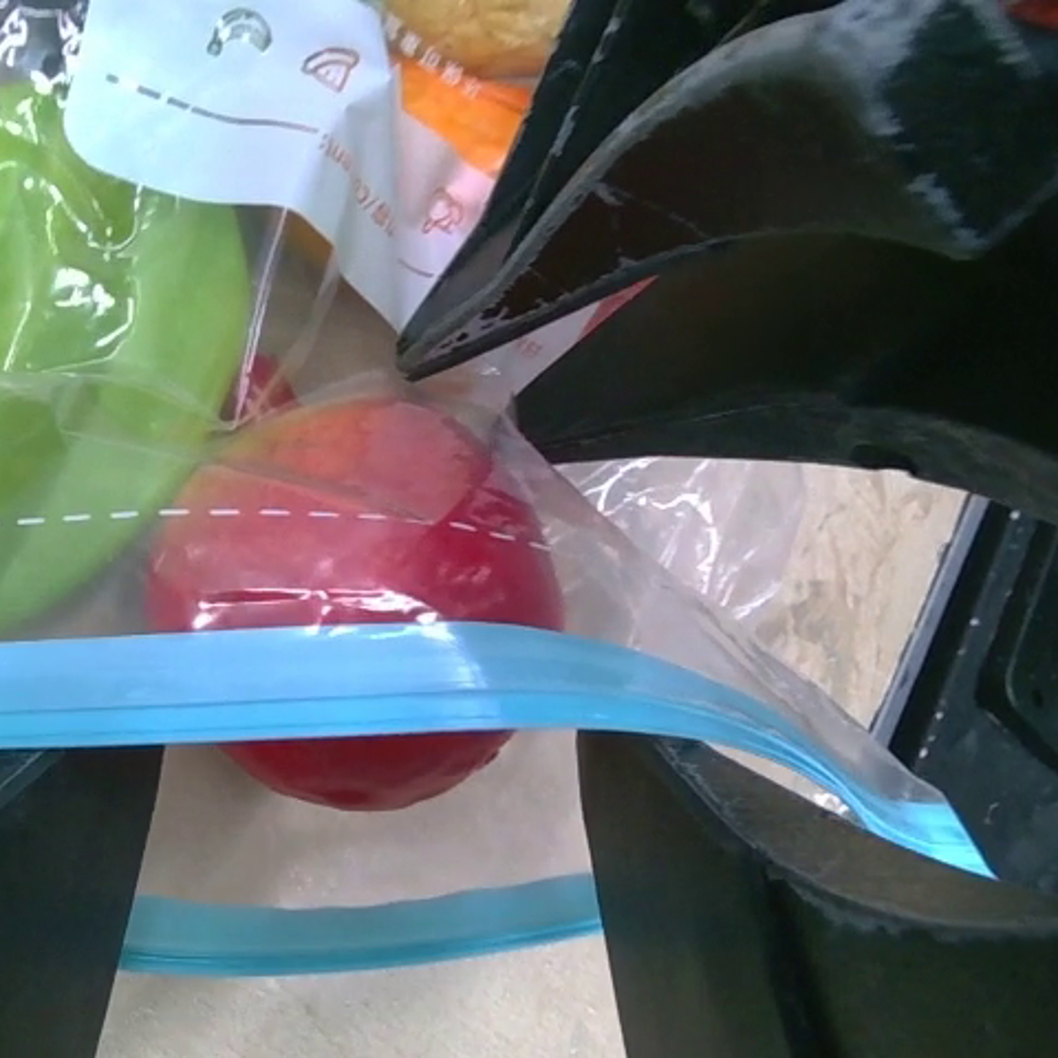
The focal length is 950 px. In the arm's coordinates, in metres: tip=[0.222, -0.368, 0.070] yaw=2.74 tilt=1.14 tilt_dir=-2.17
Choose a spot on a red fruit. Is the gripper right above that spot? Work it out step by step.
Red fruit: pixel (373, 530)
Spot straight below the gripper: (368, 690)
Error right in the picture ≈ -0.009 m
Error up in the picture ≈ 0.018 m
Picture right, in the arm's axes = (cos(yaw), sin(yaw)) = (cos(2.74), sin(2.74)) = (-0.920, 0.391)
Picture up, in the arm's axes = (-sin(yaw), cos(yaw)) = (-0.391, -0.920)
Move = error right × picture right + error up × picture up = -0.009 × (-0.920, 0.391) + 0.018 × (-0.391, -0.920) = (0.001, -0.020) m
Target = tip + move = (0.222, -0.368) + (0.001, -0.020) = (0.223, -0.388) m
Length of the move = √(0.001² + (-0.020)²) = 0.02002 m
Lined up (within 0.02 m)? 0.02002 ≥ 0.02, so no
